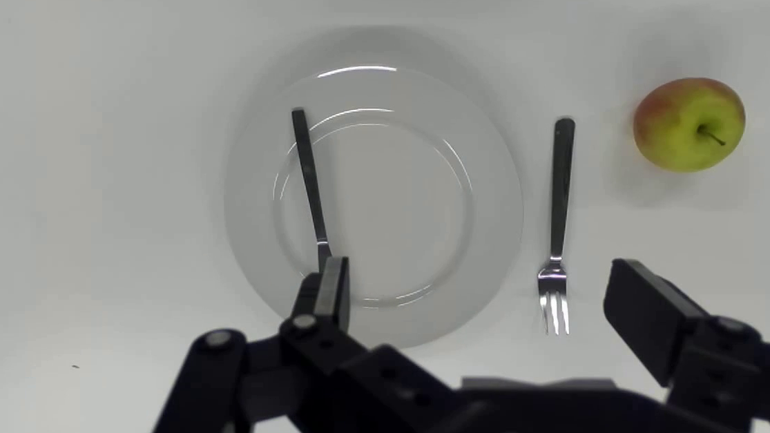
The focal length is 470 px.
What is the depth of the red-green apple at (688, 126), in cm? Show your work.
Physical size ≈ 6.5 cm
Endpoints: (688, 78), (688, 172)
Apparent size = 172 - 78 = 94 px
Depth = focal length * physical size / apparent size = 470 * 6.5 / 94 = 32.5 cm
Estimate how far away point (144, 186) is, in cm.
43.7
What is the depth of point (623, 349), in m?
0.438
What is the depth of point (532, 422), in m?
0.078
